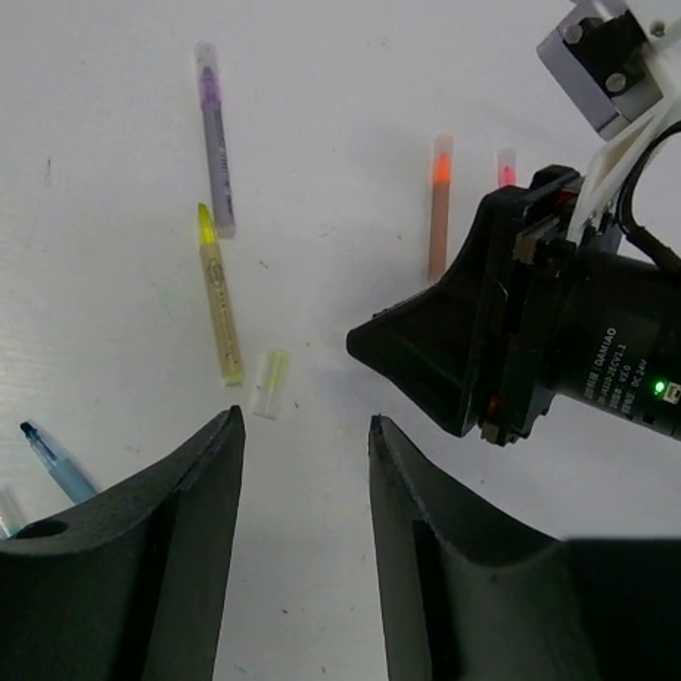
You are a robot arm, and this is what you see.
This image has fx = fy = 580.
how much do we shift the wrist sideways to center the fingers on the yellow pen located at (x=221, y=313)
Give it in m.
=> Should be 0.057 m to the left.
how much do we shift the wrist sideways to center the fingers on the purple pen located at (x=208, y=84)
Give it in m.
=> Should be 0.072 m to the left.
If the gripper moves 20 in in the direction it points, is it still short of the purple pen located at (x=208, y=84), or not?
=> no
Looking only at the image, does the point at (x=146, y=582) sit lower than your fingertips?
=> Yes.
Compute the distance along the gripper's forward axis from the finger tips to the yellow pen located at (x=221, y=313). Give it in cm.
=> 14.5 cm or so.
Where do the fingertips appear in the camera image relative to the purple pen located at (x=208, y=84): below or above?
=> The fingertips appear below the purple pen located at (x=208, y=84) in the camera image.
